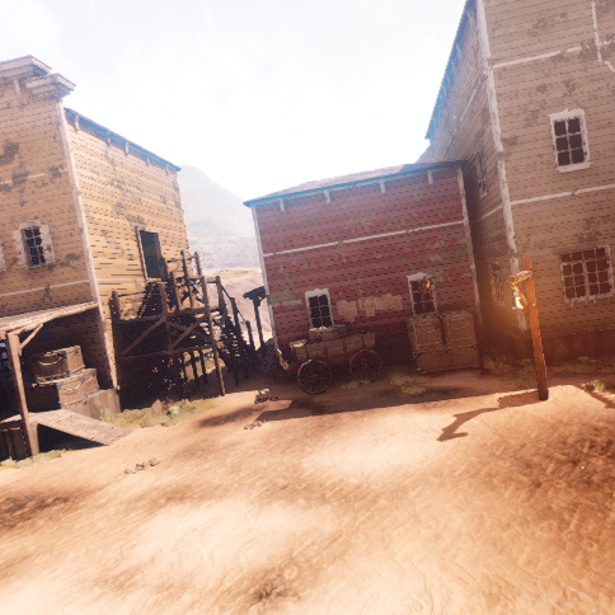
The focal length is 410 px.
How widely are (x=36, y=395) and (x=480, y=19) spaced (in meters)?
17.8

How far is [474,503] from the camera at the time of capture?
5743mm

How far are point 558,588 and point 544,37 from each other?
13.6 m

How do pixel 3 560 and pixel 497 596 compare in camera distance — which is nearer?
pixel 497 596

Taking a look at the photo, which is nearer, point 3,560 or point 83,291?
point 3,560

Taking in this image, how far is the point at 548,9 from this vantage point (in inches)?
437

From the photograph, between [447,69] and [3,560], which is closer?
[3,560]

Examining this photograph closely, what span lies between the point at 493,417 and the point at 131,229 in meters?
16.1

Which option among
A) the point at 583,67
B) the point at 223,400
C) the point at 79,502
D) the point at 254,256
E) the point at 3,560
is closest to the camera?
the point at 3,560

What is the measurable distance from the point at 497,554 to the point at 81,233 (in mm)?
15853

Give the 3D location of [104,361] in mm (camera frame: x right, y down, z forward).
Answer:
(-7344, 1970, 15588)

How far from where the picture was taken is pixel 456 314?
1365 centimetres

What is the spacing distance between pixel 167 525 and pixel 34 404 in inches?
367

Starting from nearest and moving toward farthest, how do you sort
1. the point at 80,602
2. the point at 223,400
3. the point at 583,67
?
the point at 80,602 → the point at 583,67 → the point at 223,400

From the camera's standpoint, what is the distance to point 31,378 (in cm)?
1620

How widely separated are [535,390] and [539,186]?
6.03 m

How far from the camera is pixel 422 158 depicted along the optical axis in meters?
35.6

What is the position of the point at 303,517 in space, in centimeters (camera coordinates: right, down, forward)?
(-4, 324, 630)

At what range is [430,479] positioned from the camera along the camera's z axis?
262 inches

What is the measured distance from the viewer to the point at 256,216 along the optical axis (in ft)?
52.9

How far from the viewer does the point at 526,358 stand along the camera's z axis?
473 inches

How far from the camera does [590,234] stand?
11326mm

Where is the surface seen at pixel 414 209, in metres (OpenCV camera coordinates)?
(4.09, -3.71, 14.99)
